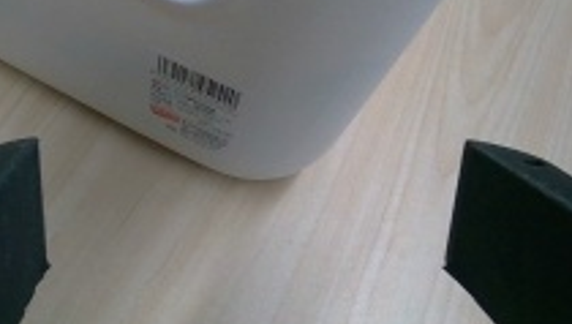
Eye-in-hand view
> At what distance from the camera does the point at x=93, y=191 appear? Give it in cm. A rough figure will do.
around 20 cm
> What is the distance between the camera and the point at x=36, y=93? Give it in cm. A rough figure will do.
around 21 cm
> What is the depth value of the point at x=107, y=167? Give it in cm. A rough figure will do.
around 20 cm
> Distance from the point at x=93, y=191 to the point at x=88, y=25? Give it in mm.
around 62 mm
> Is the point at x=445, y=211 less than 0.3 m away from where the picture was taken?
yes
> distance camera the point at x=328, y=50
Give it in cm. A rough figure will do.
around 14 cm
